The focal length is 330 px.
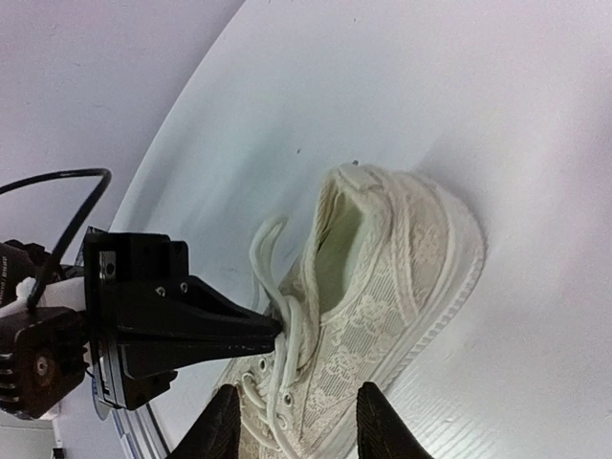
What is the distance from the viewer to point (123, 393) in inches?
5.58

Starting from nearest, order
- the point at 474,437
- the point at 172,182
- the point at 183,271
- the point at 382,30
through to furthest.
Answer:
the point at 474,437
the point at 183,271
the point at 382,30
the point at 172,182

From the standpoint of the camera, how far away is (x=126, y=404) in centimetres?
14.2

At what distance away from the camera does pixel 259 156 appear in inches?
12.00

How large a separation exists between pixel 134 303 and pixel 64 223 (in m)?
0.52

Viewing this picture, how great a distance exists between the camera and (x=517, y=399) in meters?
0.13

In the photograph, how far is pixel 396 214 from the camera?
0.12 meters

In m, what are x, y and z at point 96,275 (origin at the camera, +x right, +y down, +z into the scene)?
(-0.109, 0.025, 0.154)

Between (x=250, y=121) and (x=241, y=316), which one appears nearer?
(x=241, y=316)

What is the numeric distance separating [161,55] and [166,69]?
0.085 ft

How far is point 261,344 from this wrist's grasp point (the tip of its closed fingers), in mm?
57

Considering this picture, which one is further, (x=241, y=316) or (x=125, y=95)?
(x=125, y=95)

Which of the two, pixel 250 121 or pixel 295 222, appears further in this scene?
pixel 250 121

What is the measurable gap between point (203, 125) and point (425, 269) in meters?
0.36

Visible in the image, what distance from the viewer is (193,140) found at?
0.41m

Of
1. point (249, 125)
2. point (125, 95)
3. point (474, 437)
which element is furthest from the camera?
point (125, 95)

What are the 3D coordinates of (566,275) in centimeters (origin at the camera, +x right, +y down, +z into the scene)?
(13.6, 2.3, 12.8)

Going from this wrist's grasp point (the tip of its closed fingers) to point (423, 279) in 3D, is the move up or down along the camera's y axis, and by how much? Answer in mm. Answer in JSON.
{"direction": "up", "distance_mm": 31}

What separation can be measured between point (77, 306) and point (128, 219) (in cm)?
38.1

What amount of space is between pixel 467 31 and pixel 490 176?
0.12 metres

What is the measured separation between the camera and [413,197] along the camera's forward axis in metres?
0.12

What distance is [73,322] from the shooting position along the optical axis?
0.11m

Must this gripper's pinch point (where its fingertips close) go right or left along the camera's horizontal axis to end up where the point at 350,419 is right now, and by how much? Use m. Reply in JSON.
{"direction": "right", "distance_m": 0.023}

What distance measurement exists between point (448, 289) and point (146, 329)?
0.14 metres

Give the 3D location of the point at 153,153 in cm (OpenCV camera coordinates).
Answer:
(-23.6, -12.4, 49.2)

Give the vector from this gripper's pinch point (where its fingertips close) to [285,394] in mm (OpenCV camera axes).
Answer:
(-9, 33, 60)

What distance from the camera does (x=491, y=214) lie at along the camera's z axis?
0.16 metres
